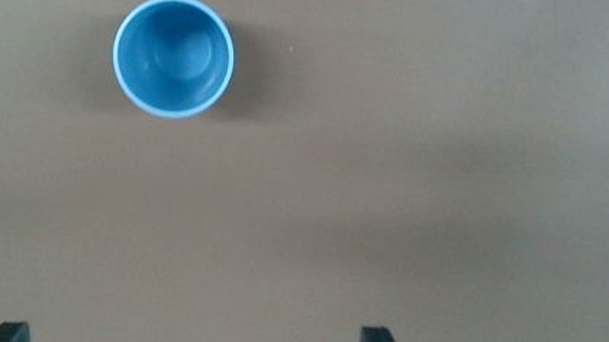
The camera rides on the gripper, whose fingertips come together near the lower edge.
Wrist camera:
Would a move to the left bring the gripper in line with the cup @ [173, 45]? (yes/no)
yes
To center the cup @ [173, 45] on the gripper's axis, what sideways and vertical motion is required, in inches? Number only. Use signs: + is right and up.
-1.6, 3.9
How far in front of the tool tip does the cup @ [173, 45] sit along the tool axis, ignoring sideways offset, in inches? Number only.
12.6
